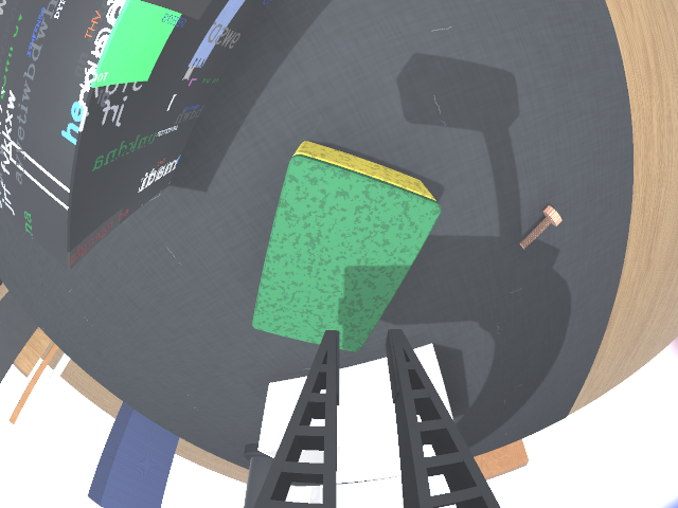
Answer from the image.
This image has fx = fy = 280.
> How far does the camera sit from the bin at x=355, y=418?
About 20.0cm.
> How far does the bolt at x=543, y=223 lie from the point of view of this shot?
Looks like 15.5cm.
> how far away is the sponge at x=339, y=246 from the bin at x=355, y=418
It comes to 15.3cm.
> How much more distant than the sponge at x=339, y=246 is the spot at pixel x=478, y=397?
Around 16.6cm deeper.
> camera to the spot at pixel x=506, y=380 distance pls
27.9cm.
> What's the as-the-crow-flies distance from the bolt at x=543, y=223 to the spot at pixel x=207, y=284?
They're about 24.2cm apart.
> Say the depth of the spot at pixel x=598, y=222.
16.1cm.
